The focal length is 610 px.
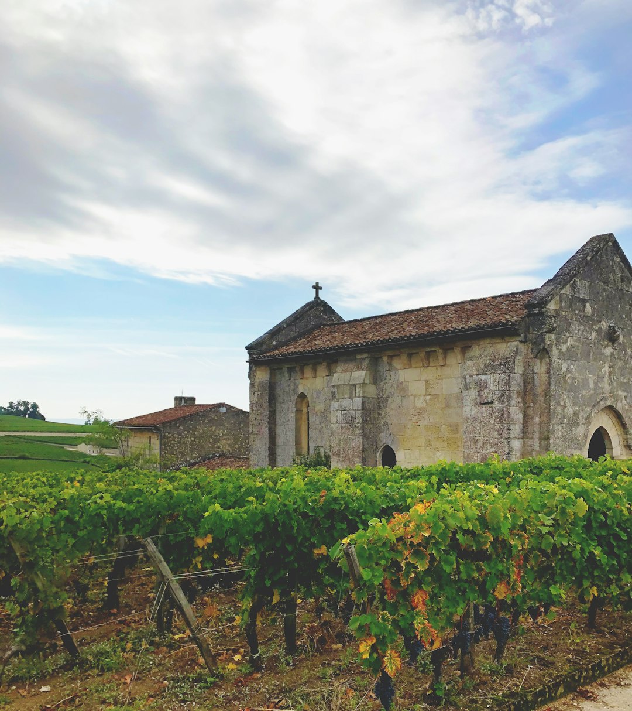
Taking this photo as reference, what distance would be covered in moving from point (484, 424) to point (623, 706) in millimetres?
8647

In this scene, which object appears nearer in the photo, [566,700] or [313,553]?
[566,700]

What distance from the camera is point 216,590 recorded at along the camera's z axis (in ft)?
30.1

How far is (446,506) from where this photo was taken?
17.9 feet

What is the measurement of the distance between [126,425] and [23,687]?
27023 millimetres

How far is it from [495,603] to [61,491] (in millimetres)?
5930

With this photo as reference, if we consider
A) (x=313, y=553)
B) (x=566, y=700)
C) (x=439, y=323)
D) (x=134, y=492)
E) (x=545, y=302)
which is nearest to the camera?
(x=566, y=700)

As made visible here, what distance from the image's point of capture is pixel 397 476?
1005 centimetres

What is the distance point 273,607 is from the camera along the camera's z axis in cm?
714

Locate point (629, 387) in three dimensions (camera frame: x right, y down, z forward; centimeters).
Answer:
(849, 86, 1650)

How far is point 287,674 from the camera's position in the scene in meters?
6.30

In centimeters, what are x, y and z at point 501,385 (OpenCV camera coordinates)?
(426, 68, 1403)

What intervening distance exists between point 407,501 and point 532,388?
787 centimetres

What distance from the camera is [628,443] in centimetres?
1617

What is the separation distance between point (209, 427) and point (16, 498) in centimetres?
2287

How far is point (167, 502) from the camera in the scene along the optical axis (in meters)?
8.15

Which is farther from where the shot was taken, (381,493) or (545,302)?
(545,302)

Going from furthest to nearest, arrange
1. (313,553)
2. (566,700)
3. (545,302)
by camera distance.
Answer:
(545,302) > (313,553) > (566,700)

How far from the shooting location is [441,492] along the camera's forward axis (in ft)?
21.8

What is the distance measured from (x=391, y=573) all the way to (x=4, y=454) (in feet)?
108

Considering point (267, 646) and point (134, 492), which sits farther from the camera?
point (134, 492)

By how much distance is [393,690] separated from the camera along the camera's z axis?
5.11 m

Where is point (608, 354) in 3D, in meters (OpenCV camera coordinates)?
(7.50, -0.02, 15.65)
